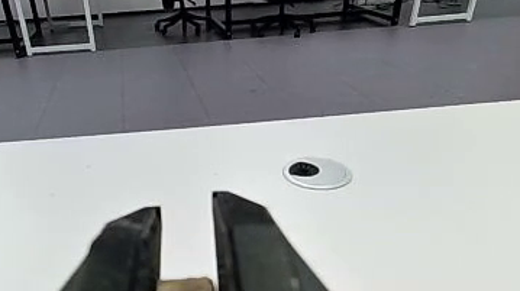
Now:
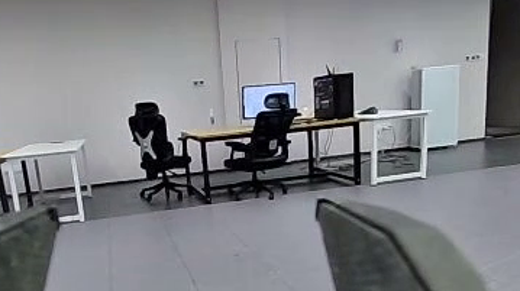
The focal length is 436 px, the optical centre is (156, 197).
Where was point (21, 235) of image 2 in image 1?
on the gripper
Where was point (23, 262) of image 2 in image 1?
on the gripper
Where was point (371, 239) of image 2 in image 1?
on the gripper
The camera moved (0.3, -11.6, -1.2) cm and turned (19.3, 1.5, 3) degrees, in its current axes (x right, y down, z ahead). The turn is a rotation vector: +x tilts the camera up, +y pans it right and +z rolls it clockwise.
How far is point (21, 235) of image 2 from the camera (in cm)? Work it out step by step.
Same point in image 1: it moves with the camera, so can't triangulate
Estimated depth ≈ 8.2 cm
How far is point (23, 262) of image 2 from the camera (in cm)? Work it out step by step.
Same point in image 1: it moves with the camera, so can't triangulate
Estimated depth ≈ 8.3 cm
